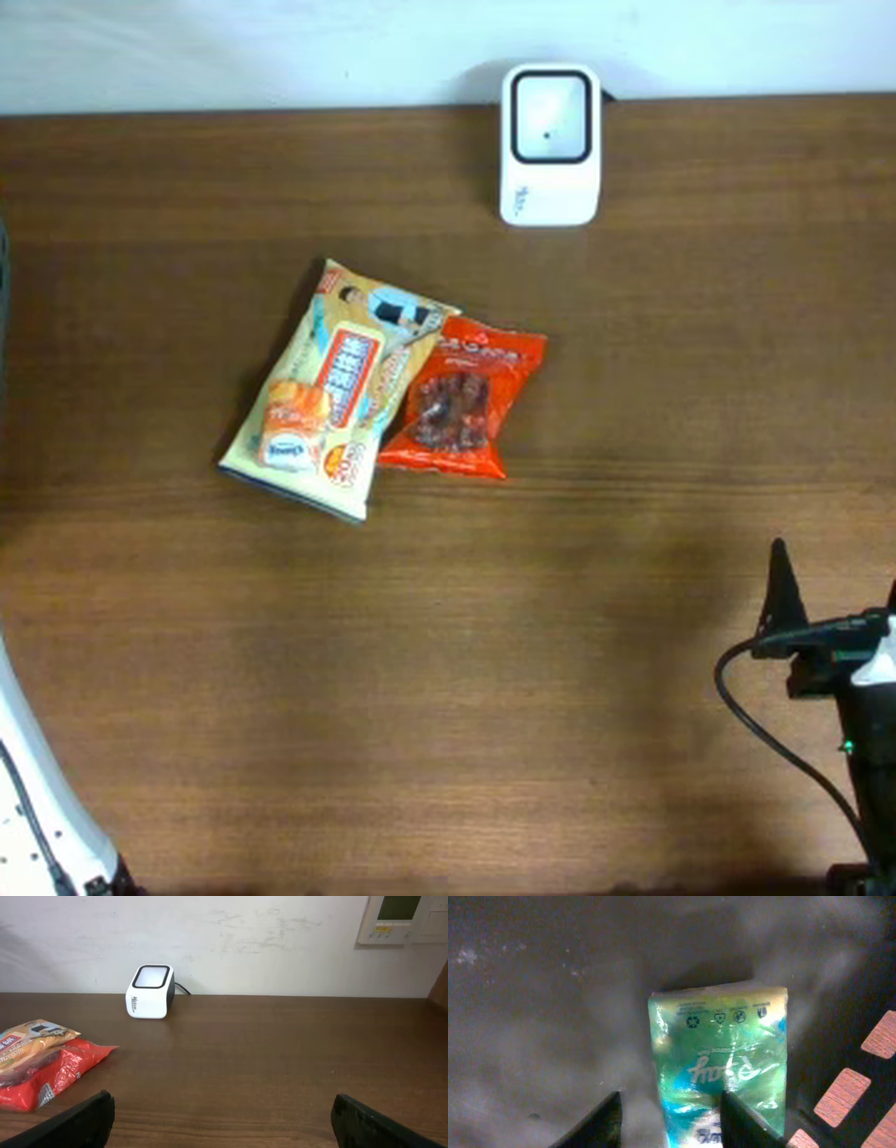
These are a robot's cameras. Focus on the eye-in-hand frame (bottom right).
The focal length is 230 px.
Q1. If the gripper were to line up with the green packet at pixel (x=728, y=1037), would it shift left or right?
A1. Right, as far as I can tell.

